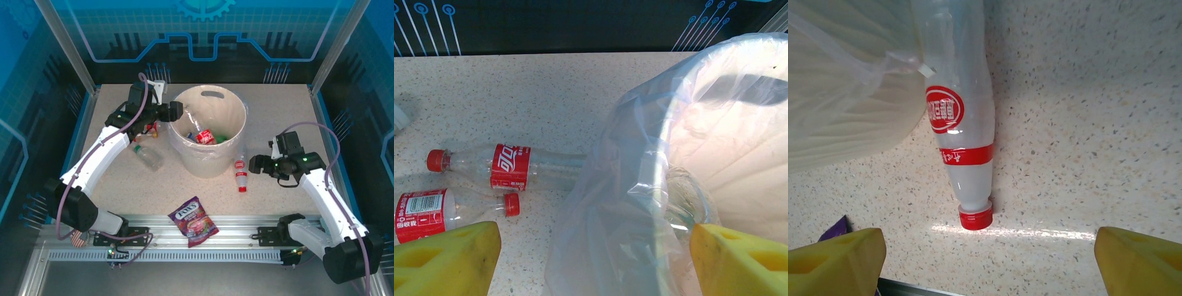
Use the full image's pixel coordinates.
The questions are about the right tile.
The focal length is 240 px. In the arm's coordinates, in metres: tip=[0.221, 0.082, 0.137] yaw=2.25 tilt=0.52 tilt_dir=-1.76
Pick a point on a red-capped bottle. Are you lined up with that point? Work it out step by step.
Red-capped bottle: at (963, 141)
Going straight down, the gripper lands at: (1038, 179)
Error right in the picture ≈ -0.051 m
Error up in the picture ≈ 0.034 m
Picture right, in the arm's axes = (cos(yaw), sin(yaw)) = (cos(2.25), sin(2.25)) = (-0.628, 0.778)
Picture up, in the arm's axes = (-sin(yaw), cos(yaw)) = (-0.778, -0.628)
Move = error right · picture right + error up · picture up = -0.051 · (-0.628, 0.778) + 0.034 · (-0.778, -0.628) = (0.006, -0.061) m
New position = tip + move = (0.221, 0.082) + (0.006, -0.061) = (0.227, 0.021) m
Distance to move = √(0.006² + (-0.061)²) = 0.061 m
Lined up (within 0.02 m)? 0.061 ≥ 0.02, so no
